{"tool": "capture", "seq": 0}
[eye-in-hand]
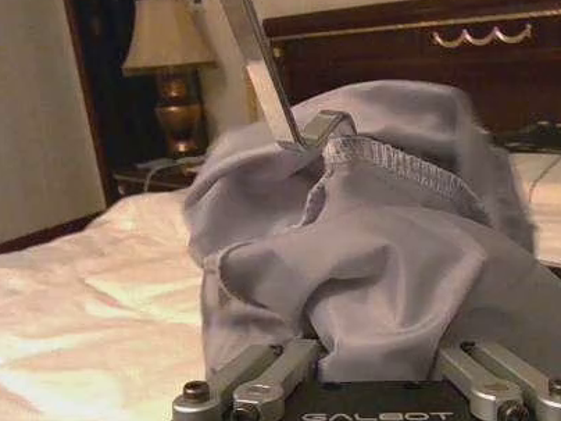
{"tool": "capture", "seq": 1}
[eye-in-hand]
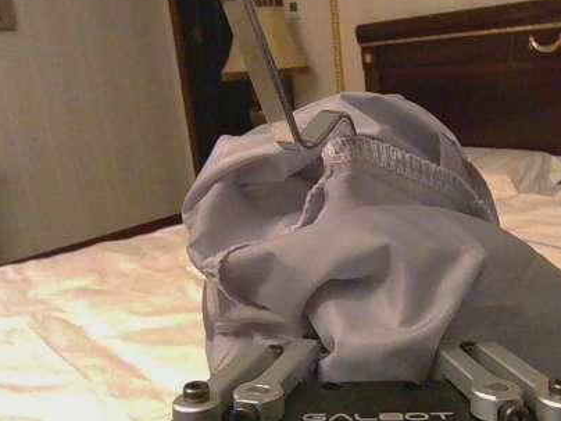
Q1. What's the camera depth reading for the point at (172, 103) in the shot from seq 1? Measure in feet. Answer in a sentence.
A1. The point at (172, 103) in the shot from seq 1 lies at roughly 12.9 feet from the camera.

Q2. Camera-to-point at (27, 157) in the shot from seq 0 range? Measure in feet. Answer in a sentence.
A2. Relative to the camera, the point at (27, 157) in the shot from seq 0 sits at a depth of 11.8 feet.

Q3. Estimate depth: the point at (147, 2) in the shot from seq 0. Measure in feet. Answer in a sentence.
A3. Along the camera's viewing axis, the point at (147, 2) in the shot from seq 0 is 8.3 feet out.

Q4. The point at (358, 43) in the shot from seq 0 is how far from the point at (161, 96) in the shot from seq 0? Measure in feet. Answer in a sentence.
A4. The real-world distance between the point at (161, 96) in the shot from seq 0 and the point at (358, 43) in the shot from seq 0 is approximately 3.5 feet.

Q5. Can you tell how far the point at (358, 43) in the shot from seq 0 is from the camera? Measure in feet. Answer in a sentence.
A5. Along the camera's viewing axis, the point at (358, 43) in the shot from seq 0 is 7.0 feet out.

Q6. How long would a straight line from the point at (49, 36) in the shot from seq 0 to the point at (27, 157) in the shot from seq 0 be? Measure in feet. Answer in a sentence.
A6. The distance of the point at (49, 36) in the shot from seq 0 from the point at (27, 157) in the shot from seq 0 is about 2.6 feet.

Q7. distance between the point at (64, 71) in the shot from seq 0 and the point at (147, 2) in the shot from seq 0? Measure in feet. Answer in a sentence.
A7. Between the point at (64, 71) in the shot from seq 0 and the point at (147, 2) in the shot from seq 0, the distance is 4.6 feet.

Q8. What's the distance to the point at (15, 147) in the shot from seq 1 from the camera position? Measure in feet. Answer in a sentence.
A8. From the lens, the point at (15, 147) in the shot from seq 1 is about 11.0 feet away.

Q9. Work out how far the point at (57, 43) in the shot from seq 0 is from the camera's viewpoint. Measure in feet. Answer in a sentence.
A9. Measured from the camera, the point at (57, 43) in the shot from seq 0 is 11.9 feet away.

